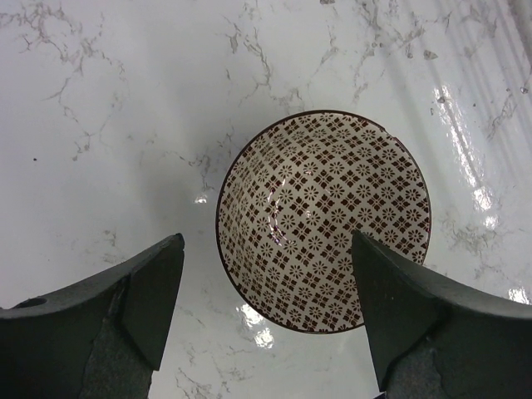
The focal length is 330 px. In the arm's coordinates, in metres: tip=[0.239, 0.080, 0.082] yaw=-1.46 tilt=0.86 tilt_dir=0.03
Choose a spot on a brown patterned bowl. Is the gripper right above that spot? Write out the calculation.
Brown patterned bowl: pixel (322, 174)
Where the gripper would land: (260, 227)
Gap right in the picture ≈ 0.041 m
Gap up in the picture ≈ 0.034 m
Picture right, in the arm's axes = (cos(yaw), sin(yaw)) = (cos(-1.46), sin(-1.46)) = (0.111, -0.994)
Picture up, in the arm's axes = (-sin(yaw), cos(yaw)) = (0.994, 0.111)
Move = gap right × picture right + gap up × picture up = 0.041 × (0.111, -0.994) + 0.034 × (0.994, 0.111) = (0.038, -0.037) m
Goal = tip + move = (0.239, 0.080) + (0.038, -0.037) = (0.277, 0.043) m
Length of the move = √(0.038² + (-0.037)²) = 0.053 m
Lined up (within 0.02 m)? 0.053 ≥ 0.02, so no
